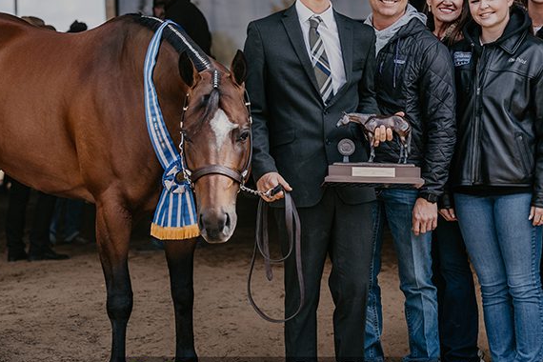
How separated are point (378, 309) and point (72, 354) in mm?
1767

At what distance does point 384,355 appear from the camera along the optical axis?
4.35 metres

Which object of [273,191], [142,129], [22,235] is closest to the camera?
[273,191]

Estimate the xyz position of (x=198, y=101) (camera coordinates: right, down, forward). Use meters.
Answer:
(-0.26, -0.29, 3.20)

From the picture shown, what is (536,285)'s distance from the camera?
3511 mm

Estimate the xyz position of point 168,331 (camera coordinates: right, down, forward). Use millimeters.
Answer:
(-580, 841, 5068)

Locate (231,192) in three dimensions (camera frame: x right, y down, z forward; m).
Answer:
(-0.14, 0.04, 3.09)

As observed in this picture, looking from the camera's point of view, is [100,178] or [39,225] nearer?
[100,178]

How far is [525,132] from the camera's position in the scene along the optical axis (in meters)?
3.45

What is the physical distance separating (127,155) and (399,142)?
114 cm

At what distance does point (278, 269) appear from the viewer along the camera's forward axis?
23.1ft

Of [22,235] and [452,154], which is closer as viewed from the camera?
[452,154]

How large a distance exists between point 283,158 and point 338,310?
2.04 ft

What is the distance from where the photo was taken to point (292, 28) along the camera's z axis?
3266mm

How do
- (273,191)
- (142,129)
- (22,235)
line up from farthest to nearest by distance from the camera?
(22,235), (142,129), (273,191)

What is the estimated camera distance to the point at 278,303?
5.76 m

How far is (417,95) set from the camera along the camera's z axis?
140 inches

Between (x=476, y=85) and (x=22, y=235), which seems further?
(x=22, y=235)

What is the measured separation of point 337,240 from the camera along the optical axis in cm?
334

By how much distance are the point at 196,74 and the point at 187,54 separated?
0.28 feet

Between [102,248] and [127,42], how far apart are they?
0.89 m

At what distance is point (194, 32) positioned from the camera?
23.7ft

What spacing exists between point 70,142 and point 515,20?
200cm
